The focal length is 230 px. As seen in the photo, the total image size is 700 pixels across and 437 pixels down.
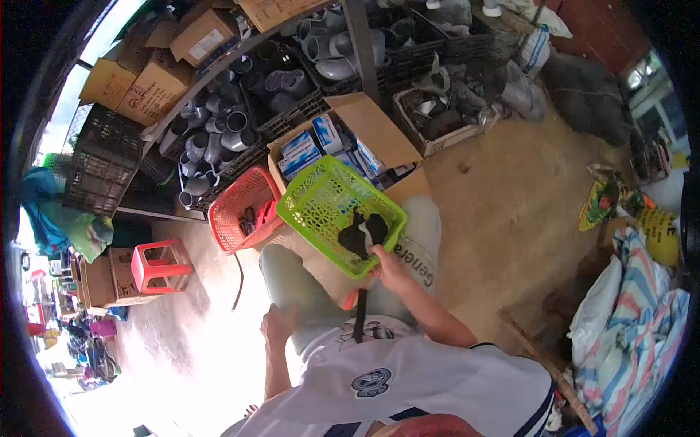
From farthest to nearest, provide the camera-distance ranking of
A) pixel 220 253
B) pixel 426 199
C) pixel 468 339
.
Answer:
pixel 220 253
pixel 426 199
pixel 468 339

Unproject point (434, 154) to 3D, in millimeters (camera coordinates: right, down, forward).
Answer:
(411, -358, 1103)

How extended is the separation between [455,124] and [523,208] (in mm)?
672

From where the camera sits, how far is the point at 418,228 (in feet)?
1.857

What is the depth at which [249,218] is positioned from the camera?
1.218 metres

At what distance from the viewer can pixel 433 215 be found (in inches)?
23.46

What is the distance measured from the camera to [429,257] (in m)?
0.551

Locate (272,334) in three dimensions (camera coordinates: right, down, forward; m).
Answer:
(-0.205, 0.277, 0.477)

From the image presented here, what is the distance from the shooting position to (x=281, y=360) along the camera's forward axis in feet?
1.433

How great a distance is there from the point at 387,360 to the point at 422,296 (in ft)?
0.678

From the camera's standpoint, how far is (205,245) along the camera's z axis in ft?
4.150

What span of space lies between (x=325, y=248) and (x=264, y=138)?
0.664 m

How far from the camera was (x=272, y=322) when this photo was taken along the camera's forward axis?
1.668 feet

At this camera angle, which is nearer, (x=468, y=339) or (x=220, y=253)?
(x=468, y=339)

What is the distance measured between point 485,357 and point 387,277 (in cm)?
32.0

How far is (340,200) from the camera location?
65.1 centimetres

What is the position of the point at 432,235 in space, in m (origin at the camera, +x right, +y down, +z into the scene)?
(0.204, 0.035, 0.579)

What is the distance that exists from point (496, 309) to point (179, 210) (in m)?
2.157

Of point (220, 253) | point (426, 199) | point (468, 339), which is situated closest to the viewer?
point (468, 339)

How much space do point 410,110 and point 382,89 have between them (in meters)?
0.178

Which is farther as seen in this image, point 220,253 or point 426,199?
point 220,253

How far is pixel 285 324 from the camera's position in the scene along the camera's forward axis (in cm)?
52.1
